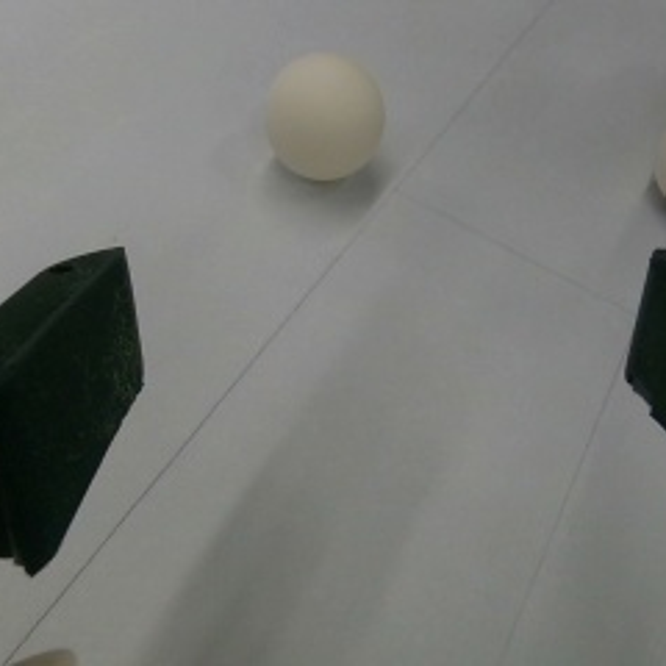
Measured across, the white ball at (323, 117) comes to 0.037 m.
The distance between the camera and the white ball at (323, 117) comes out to 0.183 m.
